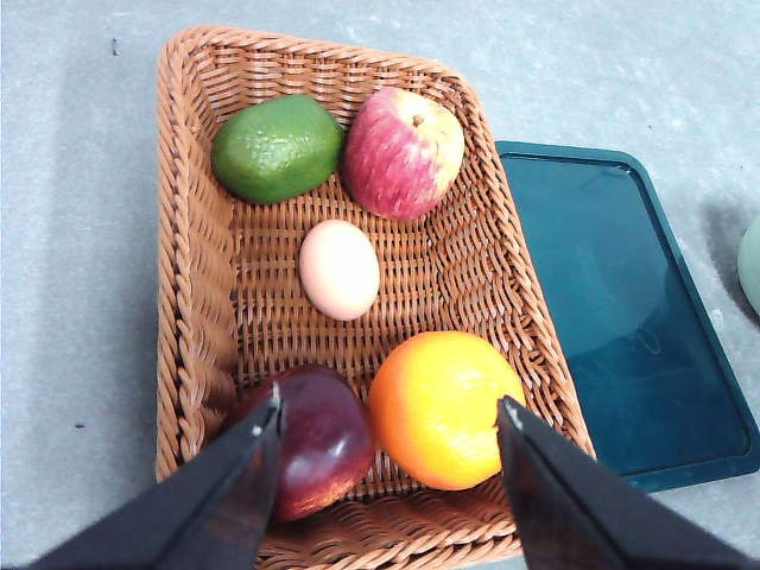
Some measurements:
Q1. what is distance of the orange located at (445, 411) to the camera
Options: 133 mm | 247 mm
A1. 247 mm

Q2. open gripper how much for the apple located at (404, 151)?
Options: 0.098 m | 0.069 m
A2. 0.069 m

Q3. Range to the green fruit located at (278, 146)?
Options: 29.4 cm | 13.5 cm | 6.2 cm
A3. 29.4 cm

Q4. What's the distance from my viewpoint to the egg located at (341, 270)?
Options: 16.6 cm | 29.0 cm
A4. 29.0 cm

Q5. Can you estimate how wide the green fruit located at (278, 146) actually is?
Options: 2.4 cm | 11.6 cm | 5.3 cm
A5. 5.3 cm

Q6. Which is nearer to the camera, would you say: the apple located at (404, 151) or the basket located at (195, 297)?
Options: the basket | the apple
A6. the basket

